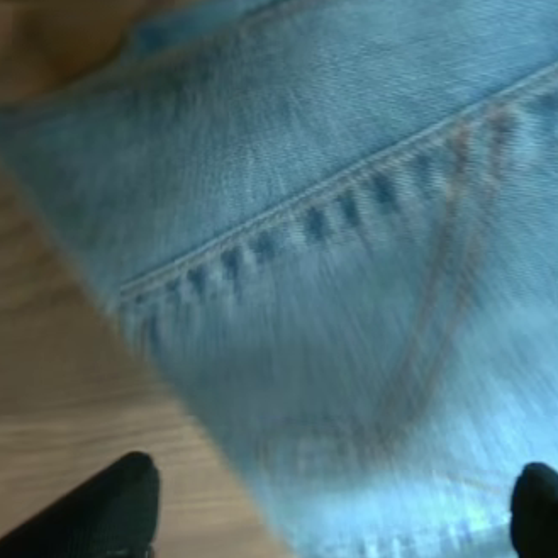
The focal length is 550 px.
(1) How far left or right of the fingertips is the denim (m)?
Solution: 0.042 metres to the right.
(2) Estimate how far from the lens the denim is. [m]
Solution: ~0.181 metres.
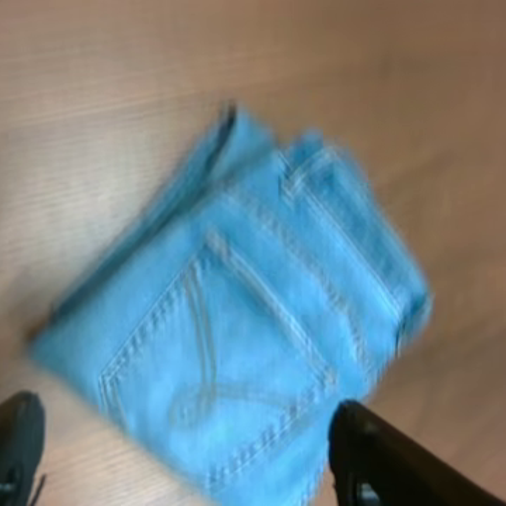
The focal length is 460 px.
(3) How far left or right of the fingertips is the denim at x=236, y=322 (m)?
Solution: 0.031 metres to the right.
(4) Estimate how far from the lens the denim at x=236, y=322 is. [m]
Solution: ~0.299 metres.
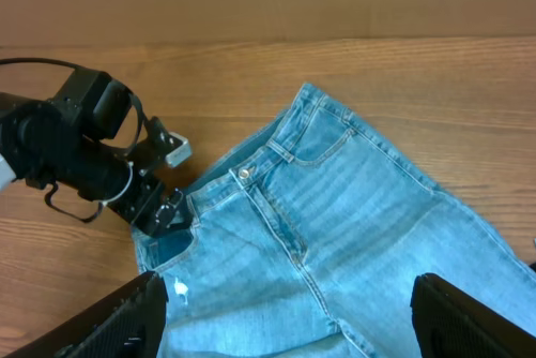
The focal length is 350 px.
(5) How far left or right of the fingertips is the denim at x=325, y=222 (m)?
Solution: 0.050 metres to the right.
(6) Estimate how far from the lens the denim at x=325, y=222 is. [m]
Solution: ~0.481 metres.
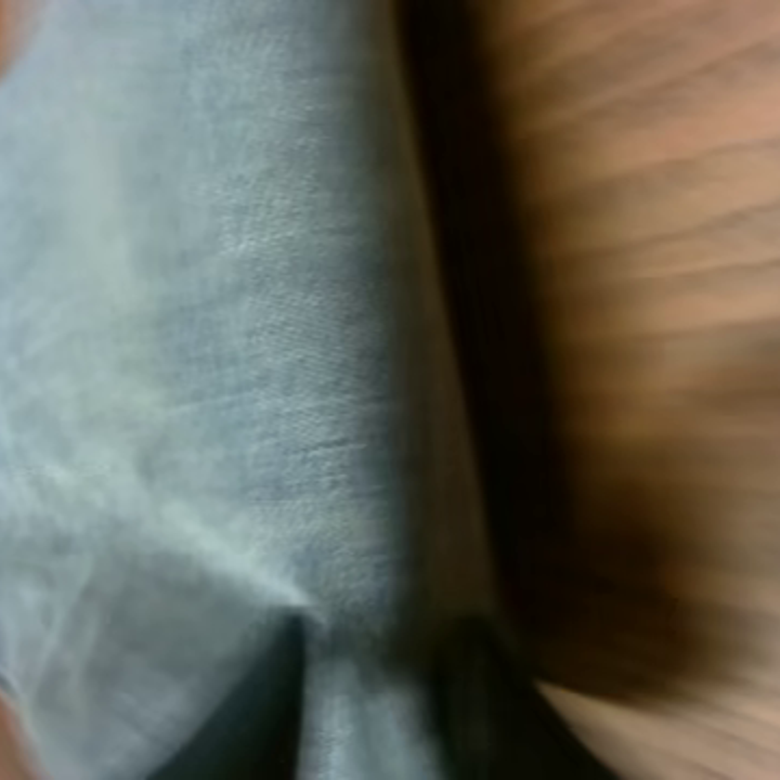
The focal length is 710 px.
(7) How far left or right of the fingertips is the denim (m)?
Solution: 0.084 metres to the left.
(8) Estimate how far from the lens the denim is. [m]
Solution: ~0.213 metres.
